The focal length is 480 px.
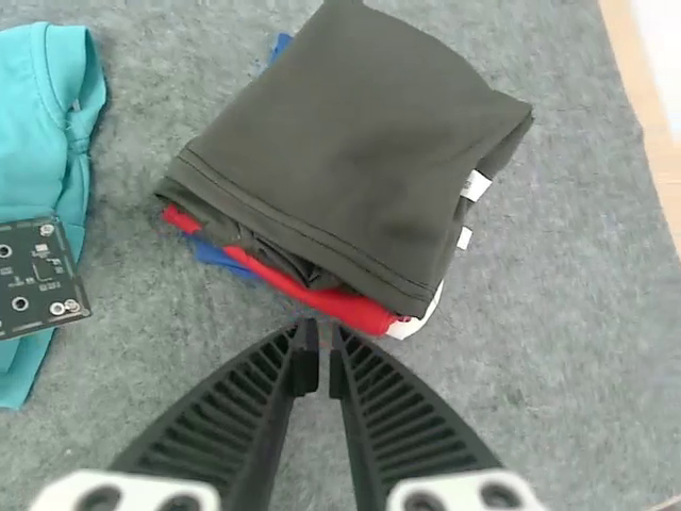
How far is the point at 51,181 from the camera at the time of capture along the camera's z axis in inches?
10.58

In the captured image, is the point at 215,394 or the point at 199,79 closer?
the point at 215,394

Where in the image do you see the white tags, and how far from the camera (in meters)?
(474, 188), 0.264 meters

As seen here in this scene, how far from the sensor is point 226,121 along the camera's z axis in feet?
0.85

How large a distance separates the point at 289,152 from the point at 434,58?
10.6cm

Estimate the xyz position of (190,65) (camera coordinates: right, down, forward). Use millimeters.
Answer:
(-97, -124, 324)

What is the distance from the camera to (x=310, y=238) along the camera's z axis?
0.25m

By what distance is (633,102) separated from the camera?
41.8cm

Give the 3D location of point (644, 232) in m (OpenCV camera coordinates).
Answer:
(0.249, -0.015, 0.392)

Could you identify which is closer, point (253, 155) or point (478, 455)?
point (478, 455)

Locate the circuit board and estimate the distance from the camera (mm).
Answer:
(37, 277), 164 mm

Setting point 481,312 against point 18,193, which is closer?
point 18,193

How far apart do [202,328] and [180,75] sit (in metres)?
0.17

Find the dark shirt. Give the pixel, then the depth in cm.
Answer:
(351, 149), 26.3 cm

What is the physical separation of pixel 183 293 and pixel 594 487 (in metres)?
0.30

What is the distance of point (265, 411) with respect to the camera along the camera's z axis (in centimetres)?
9.8

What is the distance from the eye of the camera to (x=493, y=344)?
0.34 metres

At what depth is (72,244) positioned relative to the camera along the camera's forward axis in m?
0.28

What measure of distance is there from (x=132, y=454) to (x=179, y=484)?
0.58 inches

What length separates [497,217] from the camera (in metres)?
0.36
